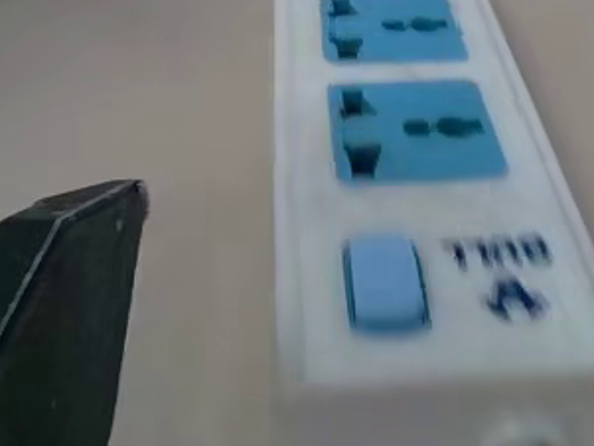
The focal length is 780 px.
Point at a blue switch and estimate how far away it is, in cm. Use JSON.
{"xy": [385, 297], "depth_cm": 12.4}
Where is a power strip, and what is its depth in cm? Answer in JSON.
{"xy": [452, 328], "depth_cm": 12.2}
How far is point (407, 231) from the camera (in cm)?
13.9
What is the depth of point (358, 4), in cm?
20.4
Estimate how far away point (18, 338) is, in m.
0.063
